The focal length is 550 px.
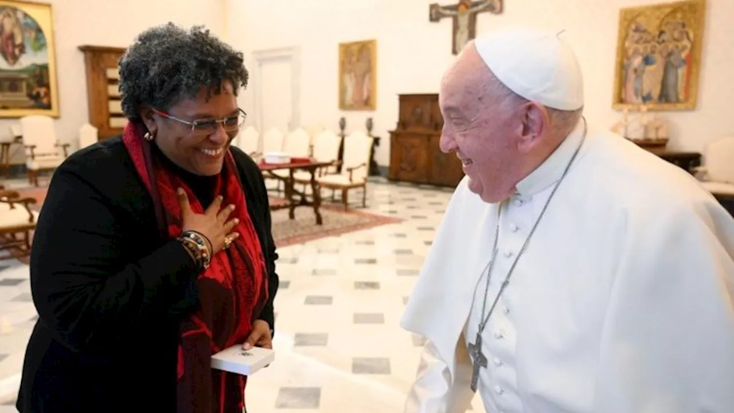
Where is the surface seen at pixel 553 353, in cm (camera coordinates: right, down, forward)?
(41, 32, 121)

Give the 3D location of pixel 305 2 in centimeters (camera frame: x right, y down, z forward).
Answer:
(-133, -446, 1209)

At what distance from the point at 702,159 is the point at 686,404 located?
7.46 meters

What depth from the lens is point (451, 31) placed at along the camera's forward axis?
9781 millimetres

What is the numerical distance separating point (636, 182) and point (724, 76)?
733 cm

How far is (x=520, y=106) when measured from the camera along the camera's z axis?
118 centimetres

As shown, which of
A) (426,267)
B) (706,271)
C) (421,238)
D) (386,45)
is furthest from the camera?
(386,45)

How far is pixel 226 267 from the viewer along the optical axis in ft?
4.61

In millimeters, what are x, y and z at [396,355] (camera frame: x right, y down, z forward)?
(178, 897, 3342)

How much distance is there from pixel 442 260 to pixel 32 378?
3.56ft

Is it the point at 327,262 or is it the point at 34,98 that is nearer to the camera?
the point at 327,262

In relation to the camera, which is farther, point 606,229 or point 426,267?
point 426,267

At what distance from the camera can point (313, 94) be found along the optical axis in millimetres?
12242

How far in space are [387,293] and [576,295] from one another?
3325 millimetres

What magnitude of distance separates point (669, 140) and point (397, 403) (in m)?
6.62

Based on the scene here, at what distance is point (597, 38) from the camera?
8141 millimetres

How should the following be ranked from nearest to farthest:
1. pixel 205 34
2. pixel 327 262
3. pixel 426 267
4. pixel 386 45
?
pixel 205 34 → pixel 426 267 → pixel 327 262 → pixel 386 45

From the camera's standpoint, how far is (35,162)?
980 centimetres

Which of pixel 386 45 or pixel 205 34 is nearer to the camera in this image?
pixel 205 34

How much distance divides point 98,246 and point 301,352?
231 cm

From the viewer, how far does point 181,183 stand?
138 cm

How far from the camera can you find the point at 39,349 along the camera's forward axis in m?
1.34

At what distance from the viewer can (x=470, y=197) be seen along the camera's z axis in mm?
1568
